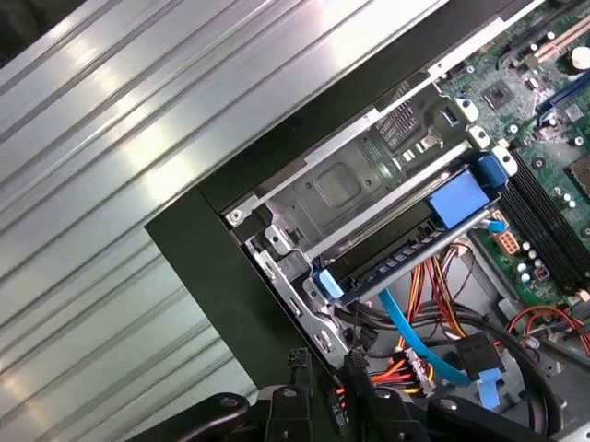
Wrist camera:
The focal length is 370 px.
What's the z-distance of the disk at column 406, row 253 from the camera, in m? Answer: Maybe 0.20m.
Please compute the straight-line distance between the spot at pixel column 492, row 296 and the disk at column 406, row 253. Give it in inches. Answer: roughly 8in
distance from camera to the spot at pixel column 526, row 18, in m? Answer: Estimated at 0.33m.
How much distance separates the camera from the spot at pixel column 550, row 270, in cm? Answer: That's 33cm.
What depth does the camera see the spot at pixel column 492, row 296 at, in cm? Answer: Maybe 34cm.
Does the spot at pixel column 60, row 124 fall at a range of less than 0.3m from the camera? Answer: no
